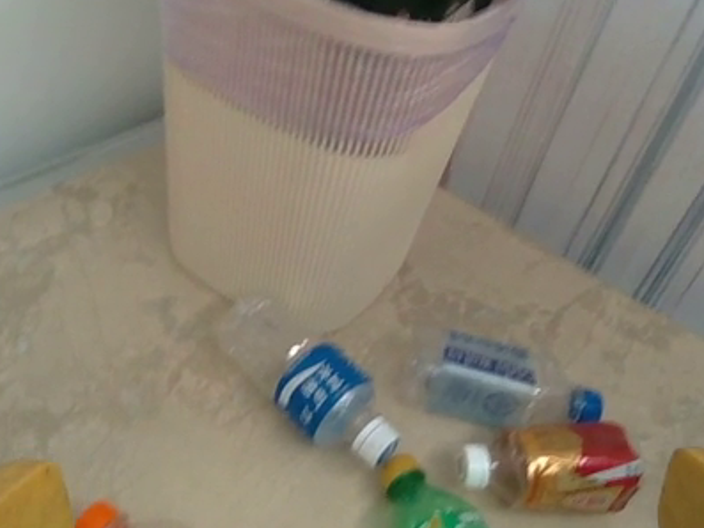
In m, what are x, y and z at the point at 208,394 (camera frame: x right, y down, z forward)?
(-0.112, 0.101, 0.546)

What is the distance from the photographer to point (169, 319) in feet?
1.95

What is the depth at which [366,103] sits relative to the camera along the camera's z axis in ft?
1.47

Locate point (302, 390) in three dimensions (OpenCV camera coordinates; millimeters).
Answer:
(-36, 91, 503)

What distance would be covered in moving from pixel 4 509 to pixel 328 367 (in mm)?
430

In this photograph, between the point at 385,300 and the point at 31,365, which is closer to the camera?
the point at 31,365

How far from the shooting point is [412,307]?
66.8 centimetres

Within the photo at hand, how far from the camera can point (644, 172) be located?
752mm

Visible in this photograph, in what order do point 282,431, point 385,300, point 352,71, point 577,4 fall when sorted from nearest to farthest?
point 352,71
point 282,431
point 385,300
point 577,4

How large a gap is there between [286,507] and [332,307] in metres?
0.18

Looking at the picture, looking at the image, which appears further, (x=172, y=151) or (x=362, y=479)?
(x=172, y=151)

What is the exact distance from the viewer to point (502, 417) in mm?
562

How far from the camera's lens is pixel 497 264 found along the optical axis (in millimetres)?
744

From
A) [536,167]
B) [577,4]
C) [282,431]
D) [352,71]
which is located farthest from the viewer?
[536,167]

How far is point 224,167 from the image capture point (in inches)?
20.82

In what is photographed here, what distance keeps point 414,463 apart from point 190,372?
19.0cm

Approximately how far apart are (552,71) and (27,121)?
0.58 metres

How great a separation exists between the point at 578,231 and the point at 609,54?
21.5 centimetres

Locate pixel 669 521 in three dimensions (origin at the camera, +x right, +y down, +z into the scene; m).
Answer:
(0.042, 0.034, 0.093)

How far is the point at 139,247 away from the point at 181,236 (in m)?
0.06

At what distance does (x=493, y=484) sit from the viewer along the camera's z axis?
519 mm

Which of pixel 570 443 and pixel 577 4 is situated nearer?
pixel 570 443

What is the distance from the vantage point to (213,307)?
0.61 metres
